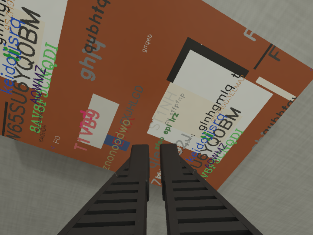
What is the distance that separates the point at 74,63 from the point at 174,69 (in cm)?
7.2

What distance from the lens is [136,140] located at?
0.15 m

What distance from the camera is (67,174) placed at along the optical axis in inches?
8.08

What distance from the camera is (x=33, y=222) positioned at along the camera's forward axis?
0.795 ft

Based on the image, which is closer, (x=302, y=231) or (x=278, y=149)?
(x=278, y=149)

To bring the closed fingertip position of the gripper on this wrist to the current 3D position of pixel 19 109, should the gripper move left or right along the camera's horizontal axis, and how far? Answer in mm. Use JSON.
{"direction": "left", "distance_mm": 106}

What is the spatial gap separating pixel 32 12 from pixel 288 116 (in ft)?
0.78

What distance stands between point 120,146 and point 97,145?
2.0cm

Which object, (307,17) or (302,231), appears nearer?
(307,17)

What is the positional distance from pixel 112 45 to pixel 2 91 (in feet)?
0.30

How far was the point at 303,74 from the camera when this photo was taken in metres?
0.13

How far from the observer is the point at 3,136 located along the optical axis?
7.09 inches

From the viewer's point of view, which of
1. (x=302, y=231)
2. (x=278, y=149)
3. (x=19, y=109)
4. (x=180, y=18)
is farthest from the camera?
(x=302, y=231)

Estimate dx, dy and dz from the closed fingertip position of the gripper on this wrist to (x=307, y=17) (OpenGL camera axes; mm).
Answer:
(127, 104, -41)

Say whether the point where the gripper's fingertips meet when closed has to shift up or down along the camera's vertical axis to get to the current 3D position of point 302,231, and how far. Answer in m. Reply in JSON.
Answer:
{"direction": "down", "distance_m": 0.161}

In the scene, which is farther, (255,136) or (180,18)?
(255,136)

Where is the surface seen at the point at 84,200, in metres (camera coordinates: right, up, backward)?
(-0.096, -0.111, -0.227)

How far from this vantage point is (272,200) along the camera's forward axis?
238mm

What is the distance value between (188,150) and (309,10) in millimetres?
152

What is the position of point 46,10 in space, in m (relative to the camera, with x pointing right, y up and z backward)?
(-0.069, 0.066, -0.106)

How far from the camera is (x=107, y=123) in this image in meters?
0.14

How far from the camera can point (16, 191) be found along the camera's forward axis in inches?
8.47

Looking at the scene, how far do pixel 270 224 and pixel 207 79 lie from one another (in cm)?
27.5

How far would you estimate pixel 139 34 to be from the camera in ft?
0.37

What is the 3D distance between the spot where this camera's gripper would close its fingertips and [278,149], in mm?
176

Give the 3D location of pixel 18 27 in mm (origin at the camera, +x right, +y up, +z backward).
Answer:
(-88, 58, -109)

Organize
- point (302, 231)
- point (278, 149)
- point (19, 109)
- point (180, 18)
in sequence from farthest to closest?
point (302, 231)
point (278, 149)
point (19, 109)
point (180, 18)
